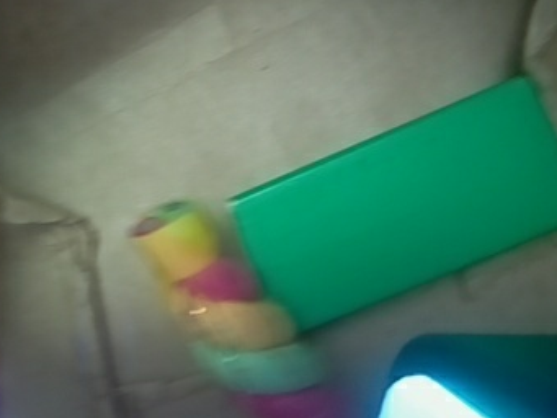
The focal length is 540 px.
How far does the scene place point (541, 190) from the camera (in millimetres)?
108

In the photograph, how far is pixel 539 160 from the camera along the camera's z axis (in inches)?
4.27

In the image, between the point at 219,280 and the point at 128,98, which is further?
the point at 128,98

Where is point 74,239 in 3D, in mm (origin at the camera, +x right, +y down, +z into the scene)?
(-44, 7, 114)

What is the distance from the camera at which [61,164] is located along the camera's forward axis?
11.4cm

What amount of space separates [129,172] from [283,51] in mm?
42

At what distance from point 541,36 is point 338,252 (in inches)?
2.11

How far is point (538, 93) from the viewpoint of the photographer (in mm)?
109

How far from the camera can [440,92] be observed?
0.121 m

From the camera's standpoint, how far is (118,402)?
0.371ft

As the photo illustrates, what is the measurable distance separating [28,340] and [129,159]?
0.047 m

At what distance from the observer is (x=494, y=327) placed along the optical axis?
0.122 meters

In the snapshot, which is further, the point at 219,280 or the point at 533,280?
the point at 533,280

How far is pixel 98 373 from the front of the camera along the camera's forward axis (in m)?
0.113

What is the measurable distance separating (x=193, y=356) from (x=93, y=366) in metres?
0.022

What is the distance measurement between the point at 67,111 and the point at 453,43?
0.276 feet

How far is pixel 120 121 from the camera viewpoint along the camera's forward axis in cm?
11.6

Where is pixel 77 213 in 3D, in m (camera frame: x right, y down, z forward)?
(-0.044, 0.001, 0.115)

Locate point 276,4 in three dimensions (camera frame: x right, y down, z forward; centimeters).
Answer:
(0.0, -4.4, 11.7)

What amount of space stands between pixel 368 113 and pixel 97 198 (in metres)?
0.061
